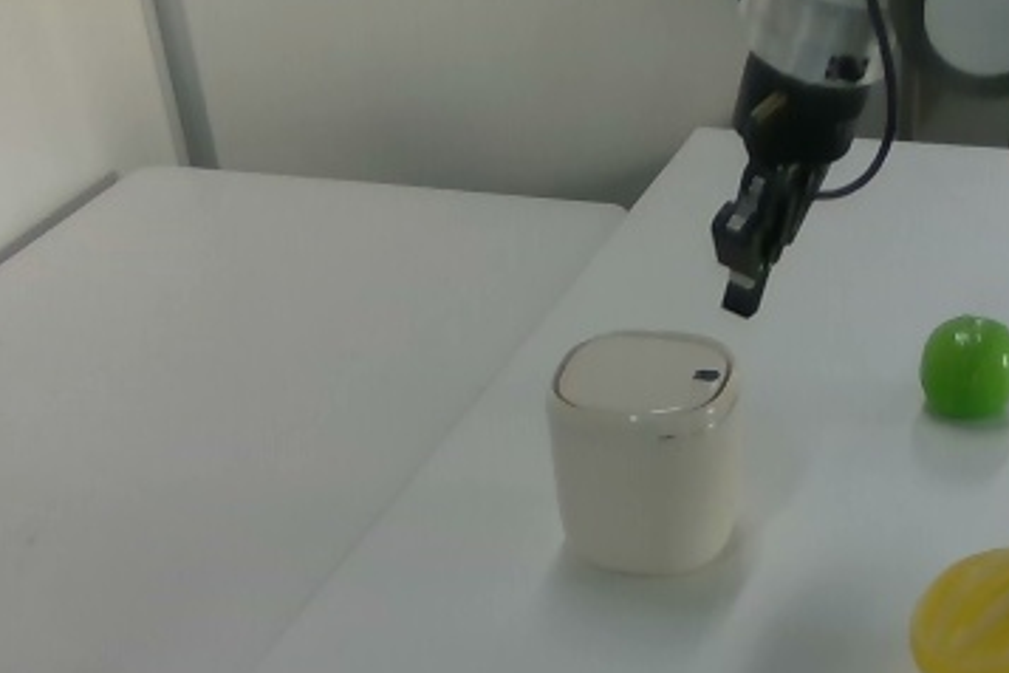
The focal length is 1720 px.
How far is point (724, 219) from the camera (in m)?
1.03
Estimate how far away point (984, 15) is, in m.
0.83
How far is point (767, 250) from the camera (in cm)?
108.0
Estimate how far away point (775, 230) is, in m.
1.07
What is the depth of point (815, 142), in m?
1.01
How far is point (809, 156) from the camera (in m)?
1.01
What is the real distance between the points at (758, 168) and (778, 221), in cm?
4.7
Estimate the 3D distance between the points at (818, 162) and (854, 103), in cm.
4.0
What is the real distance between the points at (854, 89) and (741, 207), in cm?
9.4
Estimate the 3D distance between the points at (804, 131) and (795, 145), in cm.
1.1
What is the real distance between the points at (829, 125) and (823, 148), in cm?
1.5
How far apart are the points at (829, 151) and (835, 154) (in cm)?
0.6
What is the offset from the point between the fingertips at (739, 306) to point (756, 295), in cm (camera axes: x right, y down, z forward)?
0.9, -0.4, -2.0
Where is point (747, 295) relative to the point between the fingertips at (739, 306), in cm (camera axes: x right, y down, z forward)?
0.3, -0.3, -2.5
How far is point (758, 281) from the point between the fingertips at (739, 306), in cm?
3.1
